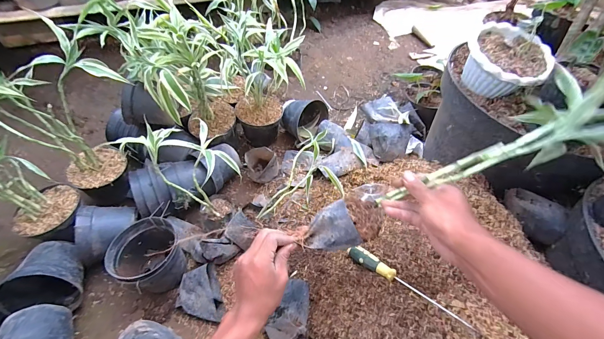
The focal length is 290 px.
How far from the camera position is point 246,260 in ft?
1.400

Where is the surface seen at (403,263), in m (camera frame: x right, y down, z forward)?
(0.187, 0.173, 0.527)

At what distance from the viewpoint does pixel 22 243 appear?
0.673 m

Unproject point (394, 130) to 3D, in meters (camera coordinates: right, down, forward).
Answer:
(0.230, -0.098, 0.714)

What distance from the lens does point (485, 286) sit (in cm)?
30.1

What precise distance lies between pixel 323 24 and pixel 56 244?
1293 mm

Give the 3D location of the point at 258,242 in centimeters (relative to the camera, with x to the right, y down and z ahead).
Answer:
(-6.6, 11.3, 44.1)

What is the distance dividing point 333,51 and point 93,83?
2.996ft

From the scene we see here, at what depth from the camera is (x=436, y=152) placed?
2.251 feet

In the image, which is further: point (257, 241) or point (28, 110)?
point (28, 110)

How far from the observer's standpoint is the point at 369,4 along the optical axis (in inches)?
58.15

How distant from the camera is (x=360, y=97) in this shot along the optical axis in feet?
3.374

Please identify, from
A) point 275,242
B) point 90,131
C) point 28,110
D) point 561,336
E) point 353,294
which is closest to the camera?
point 561,336

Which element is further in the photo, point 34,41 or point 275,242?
point 34,41

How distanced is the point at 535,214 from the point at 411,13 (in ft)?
4.008

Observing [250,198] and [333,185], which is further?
[250,198]

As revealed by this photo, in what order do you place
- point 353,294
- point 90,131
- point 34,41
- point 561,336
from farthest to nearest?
point 34,41 > point 90,131 > point 353,294 > point 561,336

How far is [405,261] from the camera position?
52.8 cm

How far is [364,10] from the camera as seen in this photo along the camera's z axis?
1.489m

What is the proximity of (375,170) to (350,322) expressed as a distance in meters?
0.351

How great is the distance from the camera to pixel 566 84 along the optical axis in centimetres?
42.9

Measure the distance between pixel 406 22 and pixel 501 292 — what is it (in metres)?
1.359

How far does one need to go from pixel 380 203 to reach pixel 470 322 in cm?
22.9
